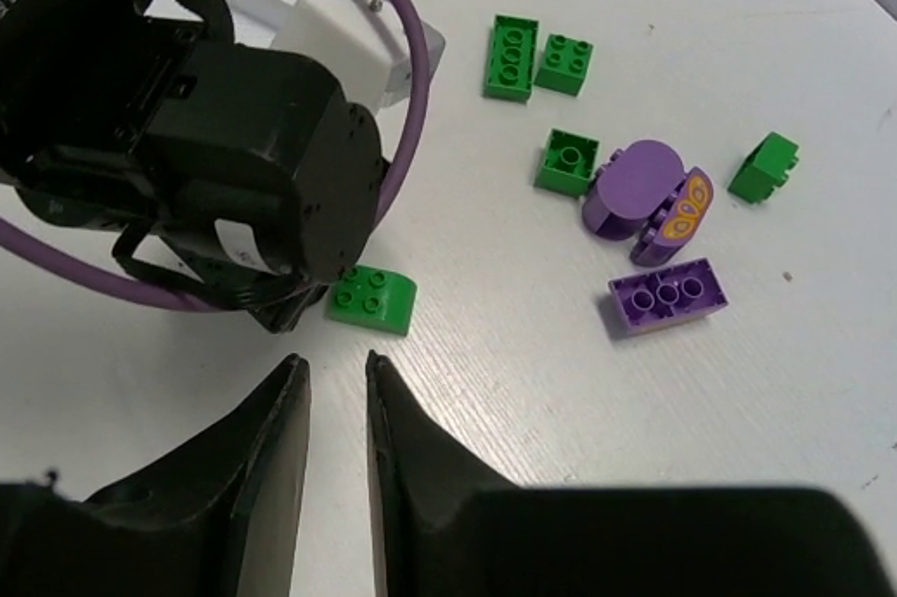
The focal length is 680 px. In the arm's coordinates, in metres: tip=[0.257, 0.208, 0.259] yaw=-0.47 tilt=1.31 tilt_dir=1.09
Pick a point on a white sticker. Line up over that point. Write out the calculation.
White sticker: pixel (236, 234)
Where the gripper would land: (339, 506)
Error right in the picture ≈ -0.032 m
Error up in the picture ≈ 0.054 m
Picture right, in the arm's axes = (cos(yaw), sin(yaw)) = (cos(-0.47), sin(-0.47)) = (0.892, -0.453)
Picture up, in the arm's axes = (-sin(yaw), cos(yaw)) = (0.453, 0.892)
Move = error right × picture right + error up × picture up = -0.032 × (0.892, -0.453) + 0.054 × (0.453, 0.892) = (-0.004, 0.063) m
New position = tip + move = (0.257, 0.208) + (-0.004, 0.063) = (0.253, 0.271) m
Distance to move = √((-0.004)² + 0.063²) = 0.063 m
Already lined up (within 0.02 m)? 0.063 ≥ 0.02, so no
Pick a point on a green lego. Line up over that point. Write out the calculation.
Green lego: pixel (371, 298)
Where the gripper would land: (339, 506)
Error right in the picture ≈ 0.016 m
Error up in the picture ≈ 0.114 m
Picture right, in the arm's axes = (cos(yaw), sin(yaw)) = (cos(-0.47), sin(-0.47)) = (0.892, -0.453)
Picture up, in the arm's axes = (-sin(yaw), cos(yaw)) = (0.453, 0.892)
Move = error right × picture right + error up × picture up = 0.016 × (0.892, -0.453) + 0.114 × (0.453, 0.892) = (0.066, 0.094) m
New position = tip + move = (0.257, 0.208) + (0.066, 0.094) = (0.323, 0.302) m
Distance to move = √(0.066² + 0.094²) = 0.115 m
Already lined up (within 0.02 m)? 0.115 ≥ 0.02, so no
